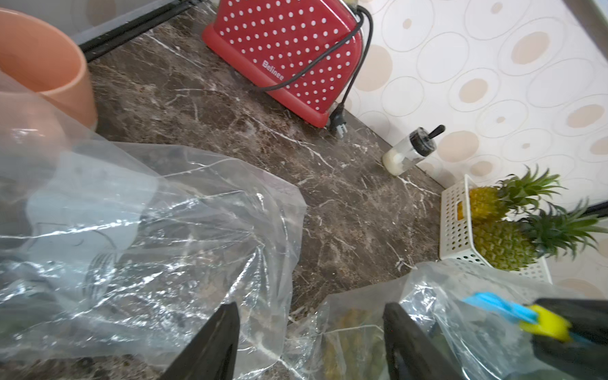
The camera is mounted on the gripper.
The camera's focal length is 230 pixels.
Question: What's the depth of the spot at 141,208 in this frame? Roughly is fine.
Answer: The spot at 141,208 sits about 19 centimetres away.

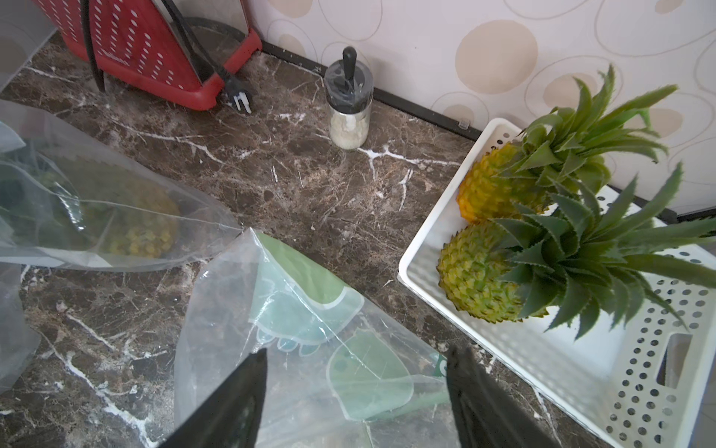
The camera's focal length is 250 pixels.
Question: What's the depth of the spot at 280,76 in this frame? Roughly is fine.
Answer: The spot at 280,76 sits about 45 centimetres away.

